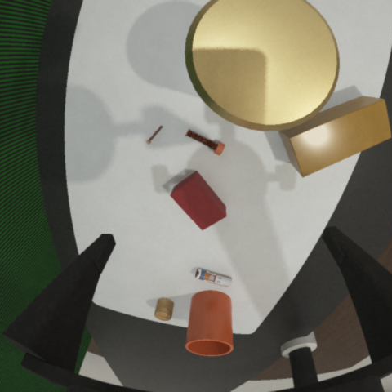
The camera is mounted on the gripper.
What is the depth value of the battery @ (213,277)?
11.0in
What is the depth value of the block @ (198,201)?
8.5in
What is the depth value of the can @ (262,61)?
3.0in
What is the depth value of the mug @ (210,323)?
10.1in
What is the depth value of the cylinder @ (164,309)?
12.2in
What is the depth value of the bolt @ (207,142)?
7.8in
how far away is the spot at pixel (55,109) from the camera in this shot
8.1in
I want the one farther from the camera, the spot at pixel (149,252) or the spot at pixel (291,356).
the spot at pixel (291,356)
